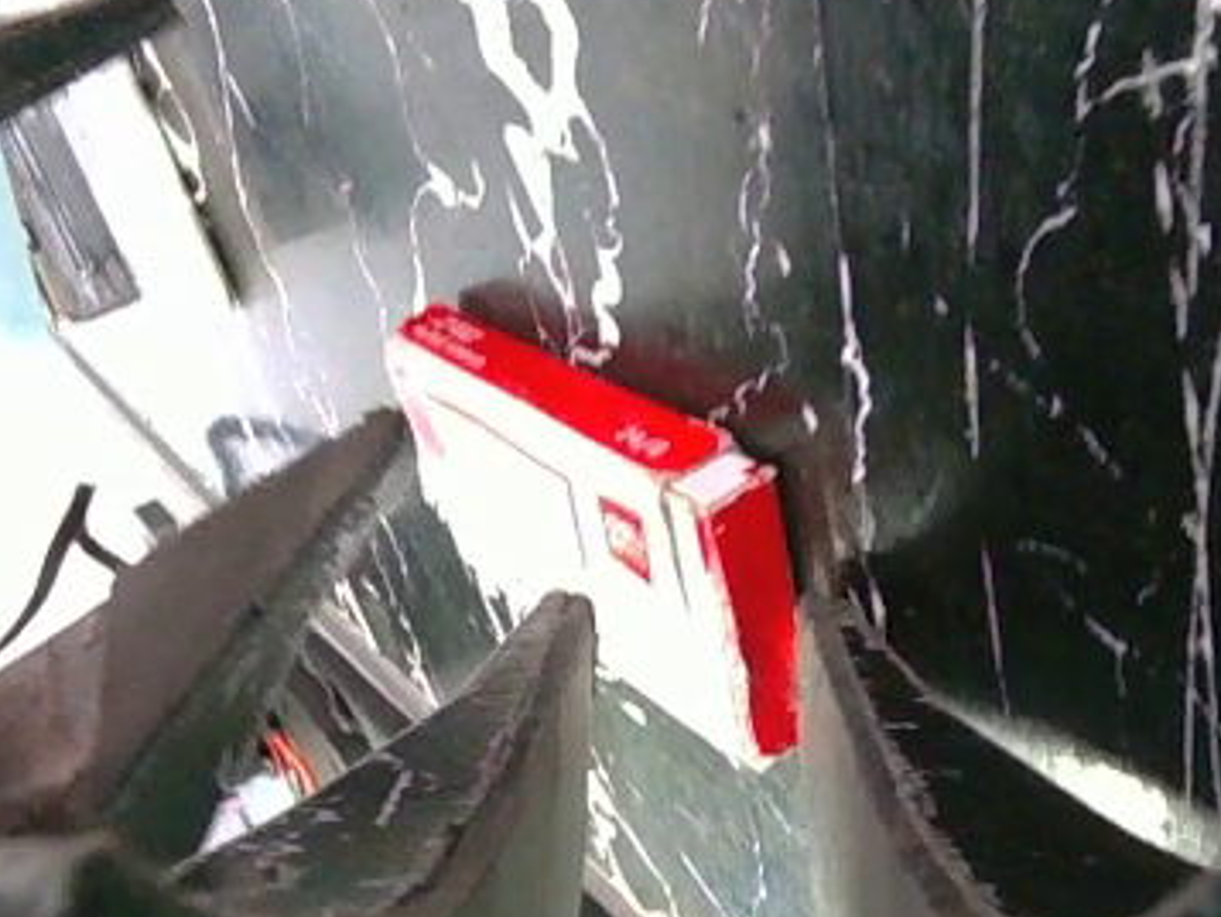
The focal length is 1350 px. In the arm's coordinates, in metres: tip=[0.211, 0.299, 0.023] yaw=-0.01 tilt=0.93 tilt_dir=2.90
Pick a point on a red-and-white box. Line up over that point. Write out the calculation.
Red-and-white box: at (572, 484)
Where the gripper would land: (707, 627)
Gap right in the picture: about -0.025 m
Gap up in the picture: about 0.006 m
Picture right, in the arm's axes = (cos(yaw), sin(yaw)) = (cos(-0.01), sin(-0.01)) = (1.000, -0.010)
Picture up, in the arm's axes = (-sin(yaw), cos(yaw)) = (0.010, 1.000)
Move = gap right * picture right + gap up * picture up = -0.025 * (1.000, -0.010) + 0.006 * (0.010, 1.000) = (-0.025, 0.006) m
Goal = tip + move = (0.211, 0.299) + (-0.025, 0.006) = (0.186, 0.305) m
Distance to move = sqrt((-0.025)^2 + 0.006^2) = 0.026 m
Lined up already (within 0.02 m)? 0.026 >= 0.02, so no
